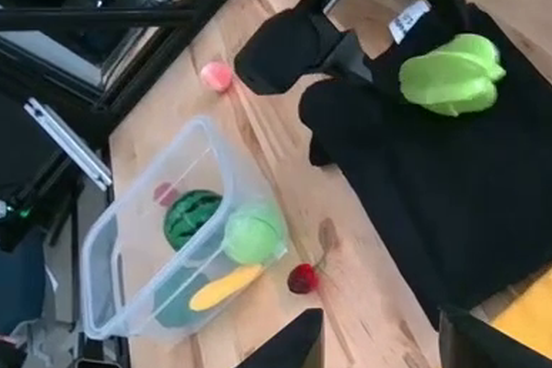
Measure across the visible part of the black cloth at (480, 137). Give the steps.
True size ≈ 14.0 cm
Opposite edges: (371, 219), (550, 85)
Size in pixels = √((550 − 371)² + (219 − 85)²) = 224 px
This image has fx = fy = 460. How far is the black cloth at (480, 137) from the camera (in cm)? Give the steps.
Depth = focal length × true size / size in pixels = 460 × 14.0 / 224 = 28.8 cm
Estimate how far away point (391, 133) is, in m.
0.337
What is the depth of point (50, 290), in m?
1.663
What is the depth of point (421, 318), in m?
0.287
